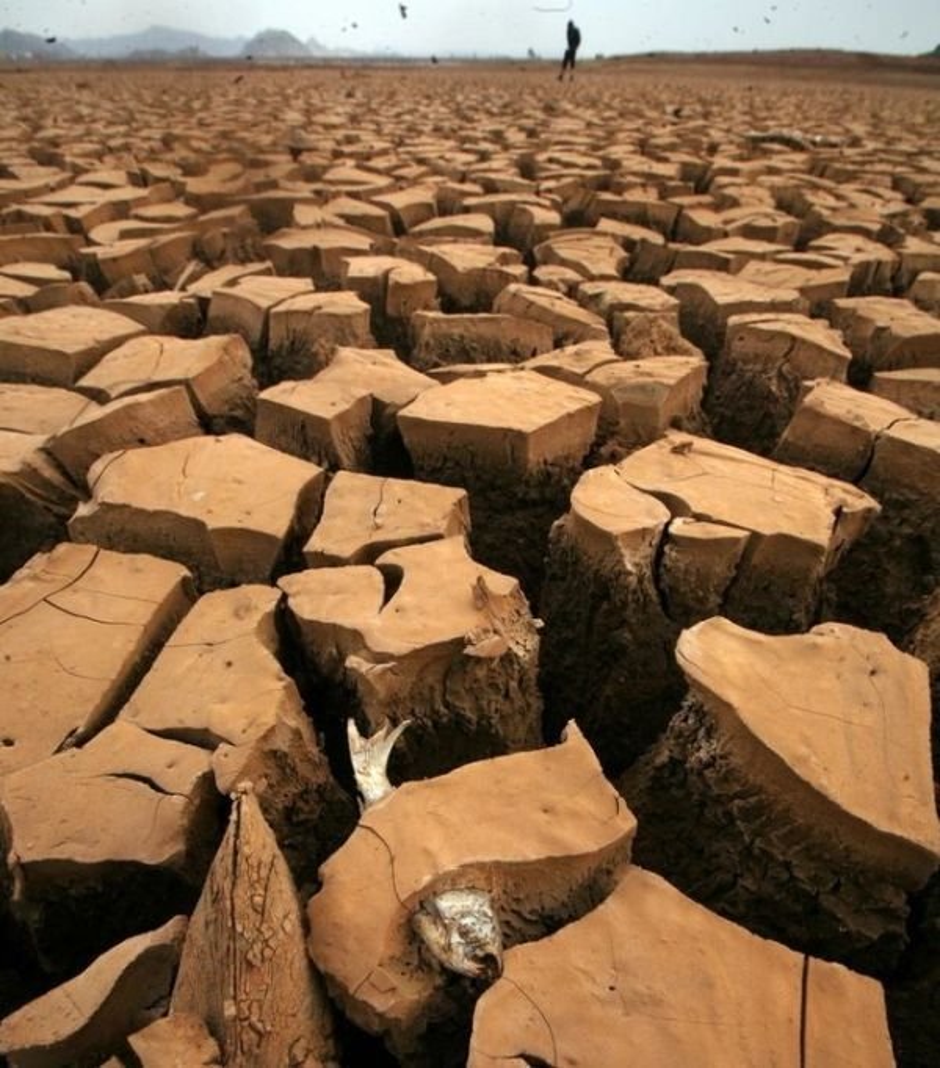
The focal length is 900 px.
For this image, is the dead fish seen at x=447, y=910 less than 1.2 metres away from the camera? yes
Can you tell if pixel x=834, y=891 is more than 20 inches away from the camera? yes
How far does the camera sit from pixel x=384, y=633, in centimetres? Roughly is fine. about 93 centimetres
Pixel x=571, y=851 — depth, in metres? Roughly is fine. about 0.73 metres
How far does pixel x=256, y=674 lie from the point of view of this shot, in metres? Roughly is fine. about 0.90 metres
